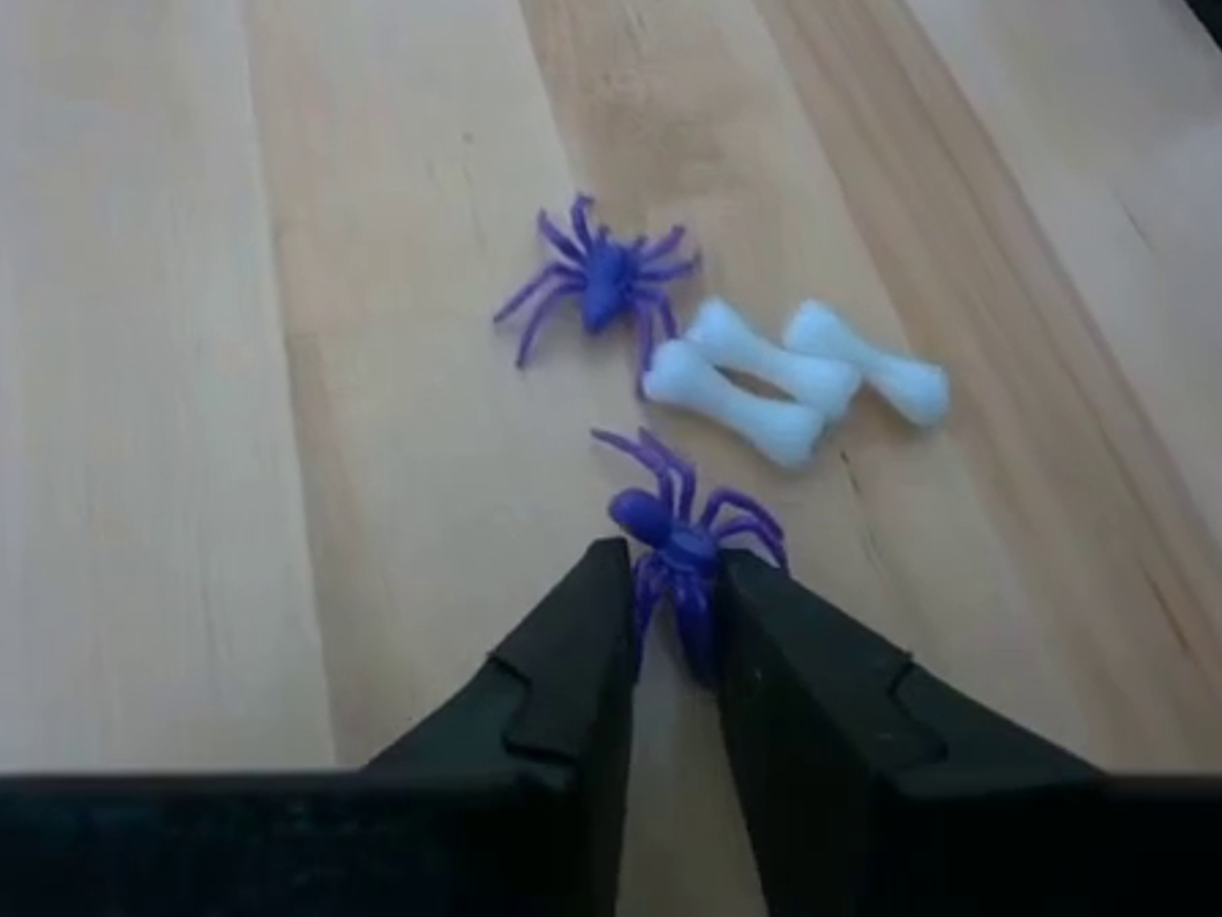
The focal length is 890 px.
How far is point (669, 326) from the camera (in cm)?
12.4
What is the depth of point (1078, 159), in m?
0.152
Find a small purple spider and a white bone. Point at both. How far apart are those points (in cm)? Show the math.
Small purple spider: at (615, 274), depth ≈ 12.6 cm
White bone: at (778, 424), depth ≈ 11.9 cm
Difference in the image plane ≈ 3.1 cm
Depth difference = 12.6 - 11.9 = 0.7 cm
Straight-line distance = √(difference in the image plane² + depth difference²) = √(3.1² + 0.7²) = 3.2 cm
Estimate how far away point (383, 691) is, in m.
0.100
